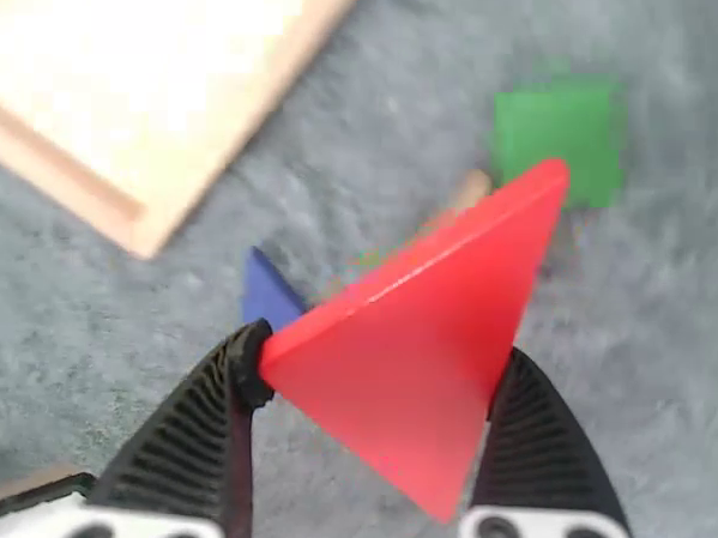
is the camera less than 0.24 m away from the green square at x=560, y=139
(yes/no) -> yes
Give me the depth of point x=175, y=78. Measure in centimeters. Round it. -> It's roughly 17 cm from the lens.
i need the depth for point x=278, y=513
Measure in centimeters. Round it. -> Around 23 cm.
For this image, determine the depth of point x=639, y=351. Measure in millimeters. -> It's roughly 204 mm from the lens.
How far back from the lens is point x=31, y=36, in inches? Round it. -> 6 in or so.
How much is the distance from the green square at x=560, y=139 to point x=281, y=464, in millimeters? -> About 164 mm, straight-line.
